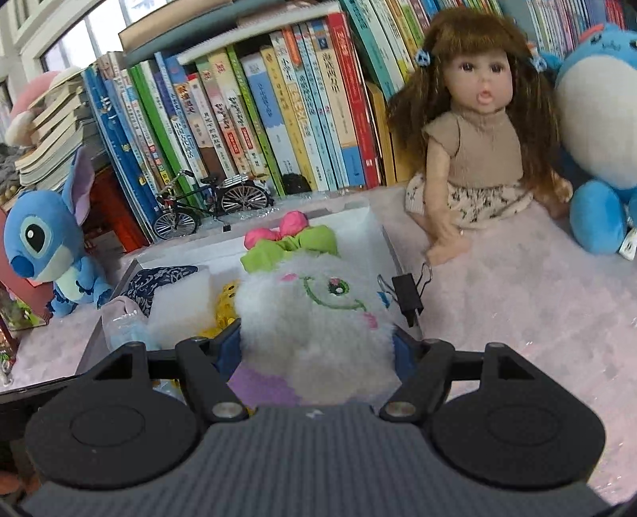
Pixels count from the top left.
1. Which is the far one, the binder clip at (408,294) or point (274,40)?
Point (274,40)
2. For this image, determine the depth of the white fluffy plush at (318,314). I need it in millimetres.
133mm
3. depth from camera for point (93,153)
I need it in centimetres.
30.5cm
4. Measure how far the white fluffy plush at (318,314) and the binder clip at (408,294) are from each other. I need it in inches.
3.4in
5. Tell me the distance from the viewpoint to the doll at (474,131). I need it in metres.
0.237m
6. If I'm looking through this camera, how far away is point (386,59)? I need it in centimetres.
30.8cm
